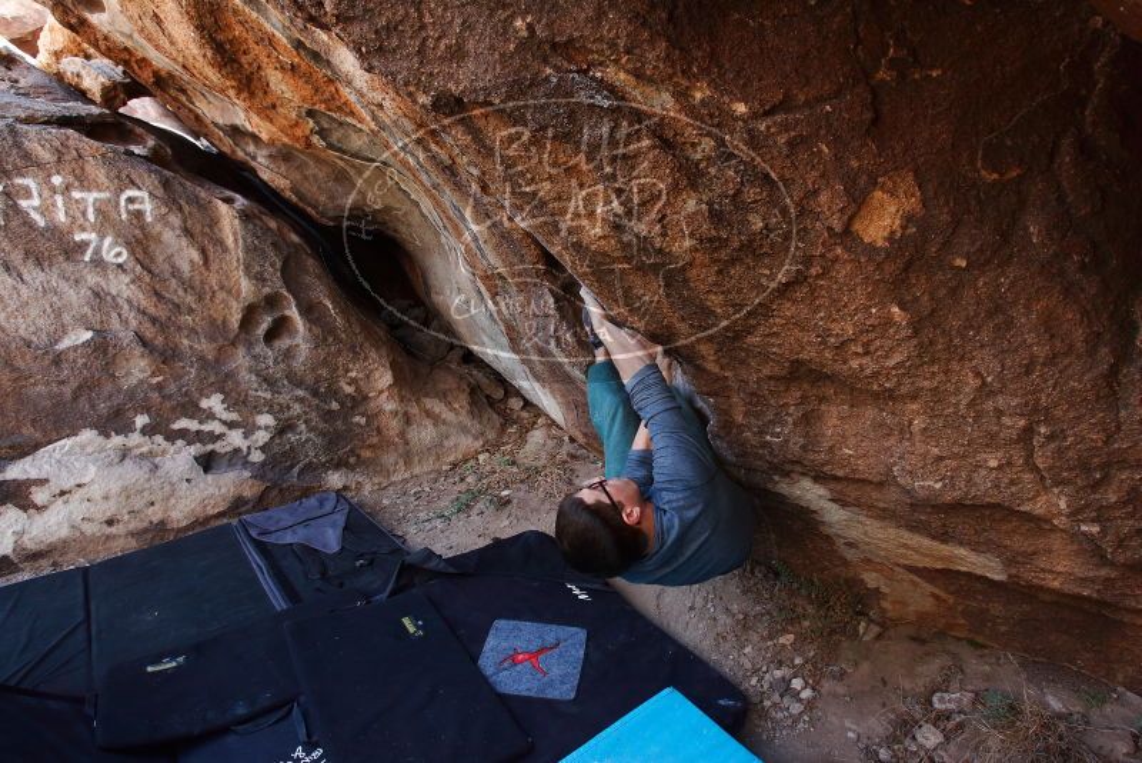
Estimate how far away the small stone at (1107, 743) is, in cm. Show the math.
Endpoints: (1081, 741), (1141, 745)
True span ≈ 16.6 cm
Span in pixels = √((1141 − 1081)² + (745 − 741)²) = 60 px
Focal length ≈ 740 px
Depth = focal length × true span ÷ span in pixels = 740 × 16.6 ÷ 60 = 204.7 cm
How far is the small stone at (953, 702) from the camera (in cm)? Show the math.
Endpoints: (931, 702), (974, 701)
True span ≈ 13.2 cm
Span in pixels = √((974 − 931)² + (702 − 701)²) = 43 px
Depth = focal length × true span ÷ span in pixels = 740 × 13.2 ÷ 43 = 227.2 cm
